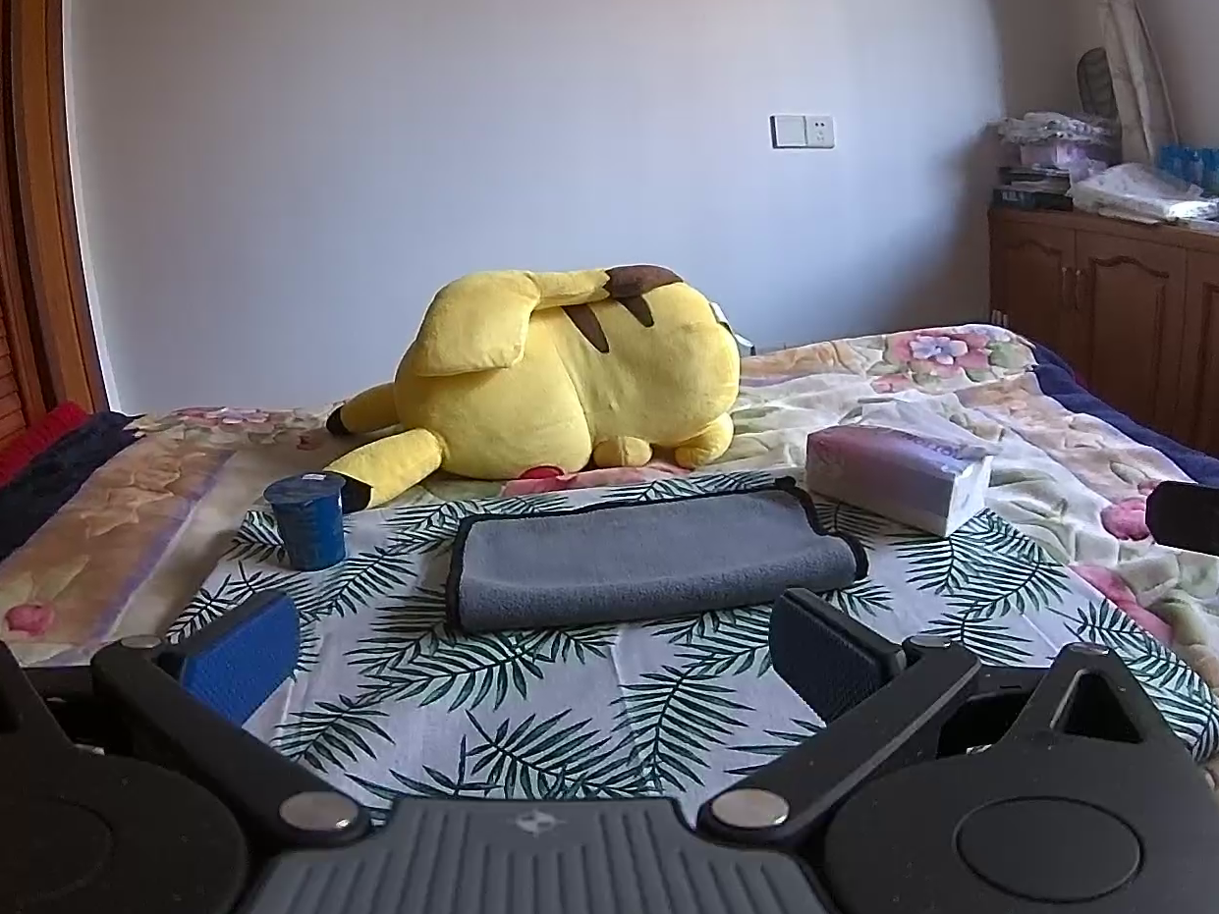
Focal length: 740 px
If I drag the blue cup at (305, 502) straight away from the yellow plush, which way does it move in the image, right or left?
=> left
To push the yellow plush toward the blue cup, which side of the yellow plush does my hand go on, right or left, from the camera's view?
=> right
